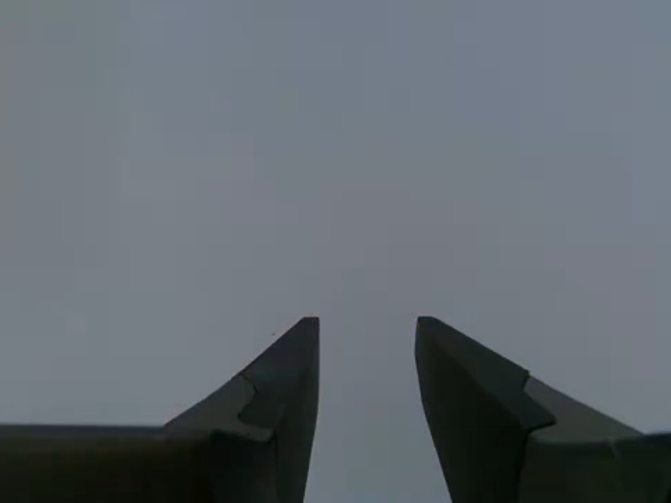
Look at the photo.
From the viewpoint of this photo, the spot at [45, 171] is 21.7cm away.
Between the spot at [294, 417] and the spot at [174, 310], the more distant from the lens is the spot at [174, 310].
From where the picture was taken, the spot at [639, 179] is about 19.9cm away.
The camera is separated from the spot at [619, 359] by 18.1cm.
In this image, the depth of the spot at [396, 246] is roughly 19.8cm.
The vector from the spot at [45, 171] to the spot at [396, 246] has a length of 17.4cm.
The real-world distance between the spot at [639, 179] and the spot at [619, 359] is approximately 7.9cm.
Seen from the camera, the spot at [350, 220] lies at a depth of 20.2cm.
